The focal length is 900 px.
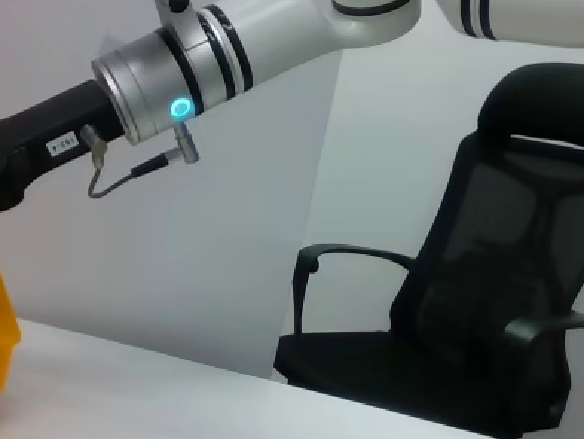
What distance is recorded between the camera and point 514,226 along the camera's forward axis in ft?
7.38

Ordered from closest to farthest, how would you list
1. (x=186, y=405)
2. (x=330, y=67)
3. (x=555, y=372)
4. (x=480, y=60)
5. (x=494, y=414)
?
(x=186, y=405) → (x=330, y=67) → (x=494, y=414) → (x=555, y=372) → (x=480, y=60)

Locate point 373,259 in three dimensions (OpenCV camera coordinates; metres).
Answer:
(0.226, 0.112, 2.516)

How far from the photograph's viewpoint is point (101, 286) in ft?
2.77

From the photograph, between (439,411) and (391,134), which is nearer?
(439,411)

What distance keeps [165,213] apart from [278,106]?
144 mm

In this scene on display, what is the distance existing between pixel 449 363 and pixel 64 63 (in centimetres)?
157.8

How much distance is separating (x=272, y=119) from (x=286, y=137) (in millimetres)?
20

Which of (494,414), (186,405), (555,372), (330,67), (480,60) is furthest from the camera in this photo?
(480,60)

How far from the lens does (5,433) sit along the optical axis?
568mm

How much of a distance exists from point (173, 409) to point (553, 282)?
1620 millimetres

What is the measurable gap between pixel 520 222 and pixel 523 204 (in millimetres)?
47

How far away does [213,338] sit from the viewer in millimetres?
854

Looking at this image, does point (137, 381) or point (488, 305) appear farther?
point (488, 305)

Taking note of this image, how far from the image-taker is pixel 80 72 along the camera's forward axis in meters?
0.82

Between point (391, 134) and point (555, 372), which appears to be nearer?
point (555, 372)

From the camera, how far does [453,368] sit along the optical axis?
7.122 ft

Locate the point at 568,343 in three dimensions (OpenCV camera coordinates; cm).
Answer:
(81.0, 36.4, 270.4)

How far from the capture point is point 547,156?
2249 mm

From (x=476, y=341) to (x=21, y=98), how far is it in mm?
1575

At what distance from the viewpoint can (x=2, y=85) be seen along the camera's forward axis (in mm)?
821

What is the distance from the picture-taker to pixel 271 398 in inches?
29.71

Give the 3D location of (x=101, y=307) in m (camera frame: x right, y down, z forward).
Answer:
(-0.180, 0.083, 0.847)
